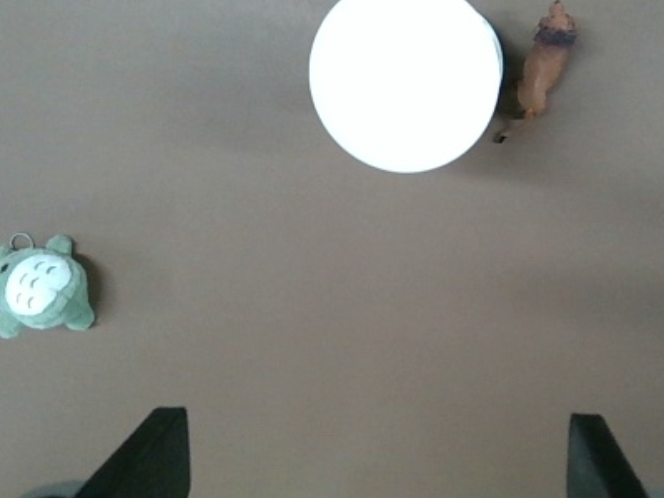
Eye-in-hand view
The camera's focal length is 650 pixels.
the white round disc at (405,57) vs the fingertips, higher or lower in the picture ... higher
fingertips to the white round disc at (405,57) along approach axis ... 23.0 centimetres
